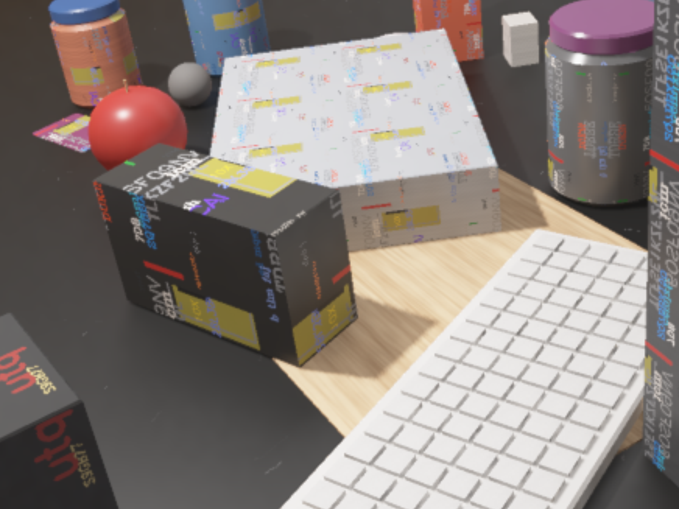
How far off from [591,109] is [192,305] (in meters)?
0.308

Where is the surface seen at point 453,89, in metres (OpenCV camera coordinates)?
(0.094, -0.136, 0.844)

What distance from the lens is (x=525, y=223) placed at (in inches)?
29.75

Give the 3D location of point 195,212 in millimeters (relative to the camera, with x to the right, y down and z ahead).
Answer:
(-88, -26, 630)

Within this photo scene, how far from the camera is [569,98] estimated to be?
0.727m

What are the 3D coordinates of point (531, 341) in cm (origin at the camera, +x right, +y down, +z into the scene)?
(11.4, 5.2, 60.8)

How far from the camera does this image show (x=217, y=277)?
0.650 metres

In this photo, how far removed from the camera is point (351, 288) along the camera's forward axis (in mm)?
665

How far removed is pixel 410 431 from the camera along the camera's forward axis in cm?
55.5

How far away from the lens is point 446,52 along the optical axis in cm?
91.7

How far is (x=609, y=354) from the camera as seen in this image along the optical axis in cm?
59.0

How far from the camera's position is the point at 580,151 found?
2.436 ft

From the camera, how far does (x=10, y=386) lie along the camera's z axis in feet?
1.093
